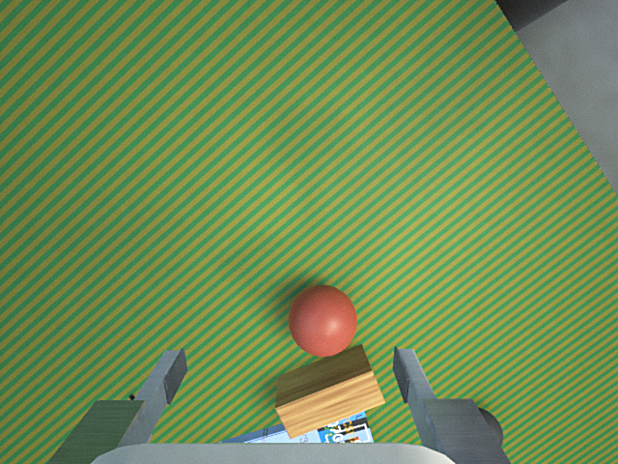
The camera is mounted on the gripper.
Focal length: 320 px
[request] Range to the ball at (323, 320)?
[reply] approx. 0.244 m
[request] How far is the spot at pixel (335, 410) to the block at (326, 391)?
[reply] approx. 0.019 m
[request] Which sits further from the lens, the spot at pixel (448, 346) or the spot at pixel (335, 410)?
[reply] the spot at pixel (448, 346)
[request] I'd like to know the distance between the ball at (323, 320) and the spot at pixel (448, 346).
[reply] approx. 0.152 m
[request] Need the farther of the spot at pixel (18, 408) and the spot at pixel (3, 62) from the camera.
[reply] the spot at pixel (18, 408)
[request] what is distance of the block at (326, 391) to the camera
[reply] approx. 0.268 m
